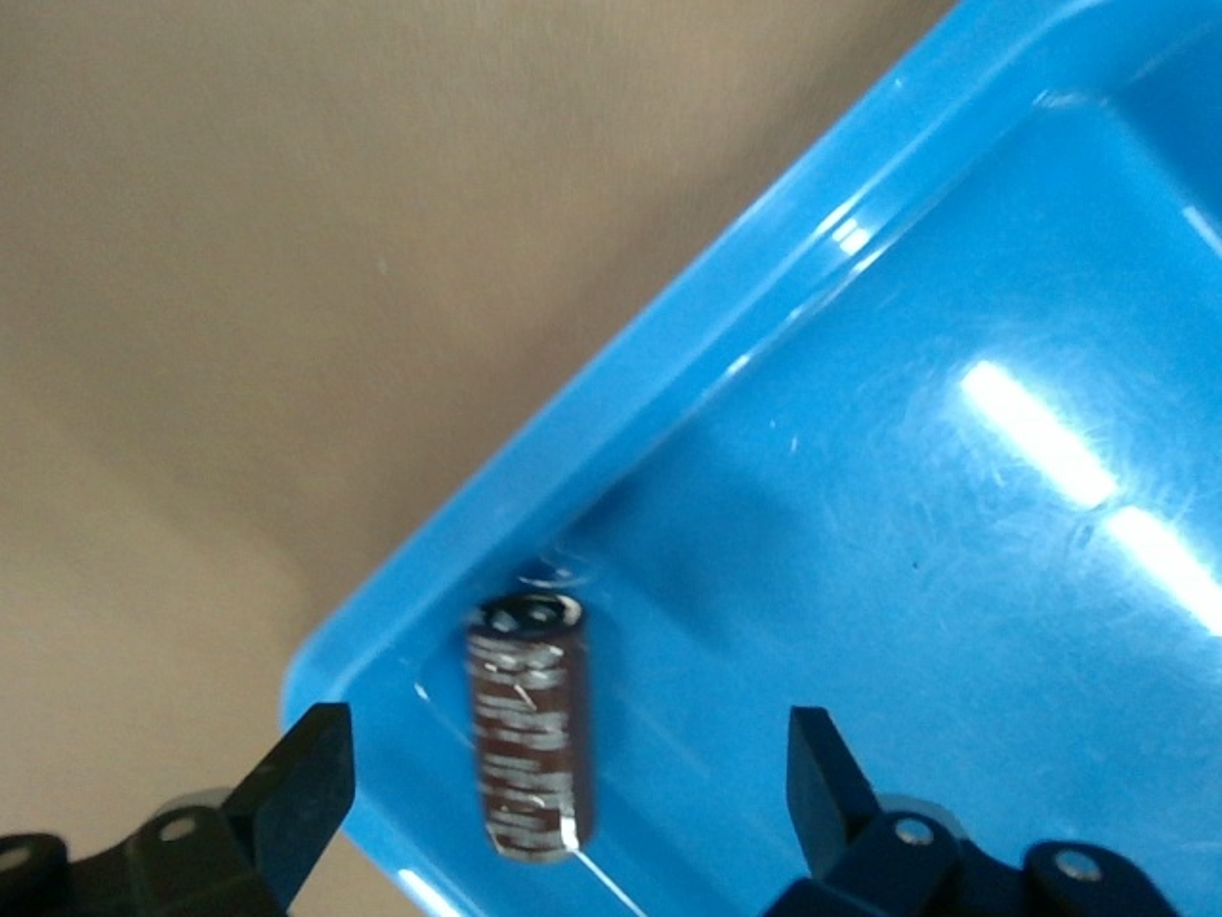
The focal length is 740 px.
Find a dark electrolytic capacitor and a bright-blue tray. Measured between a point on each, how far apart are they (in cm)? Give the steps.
Dark electrolytic capacitor: at (524, 639), depth ≈ 17.0 cm
Bright-blue tray: at (888, 476), depth ≈ 16.9 cm
Gap in the image plane ≈ 9.2 cm
Depth gap = 17.0 - 16.9 = 0.1 cm
Straight-line distance = √(gap in the image plane² + depth gap²) = √(9.2² + 0.1²) = 9.2 cm
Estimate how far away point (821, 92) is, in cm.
15.5
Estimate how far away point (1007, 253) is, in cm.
15.4
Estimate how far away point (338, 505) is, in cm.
19.8
